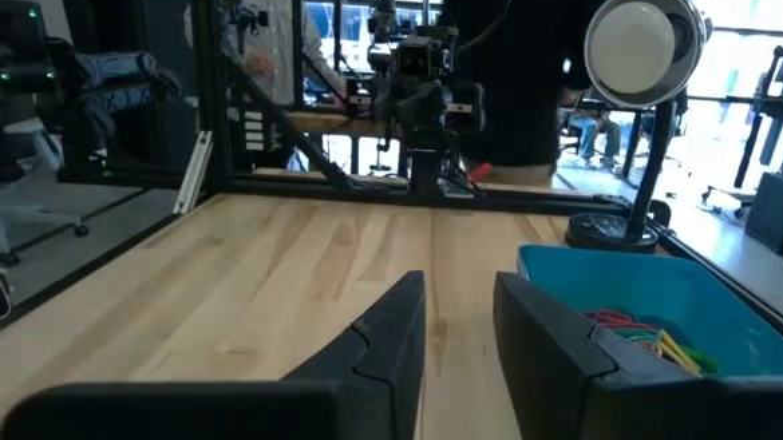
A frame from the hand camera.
Say the depth of the teal bin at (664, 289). Answer in a sentence.
Answer:
Relative to the camera, the teal bin sits at a depth of 45.9 centimetres.
How far must the arm move sideways so the gripper is aligned with the teal bin? Answer in a sentence.
Answer:
Measured left/right from the fingertips, the teal bin sits 24.2 centimetres to the right.
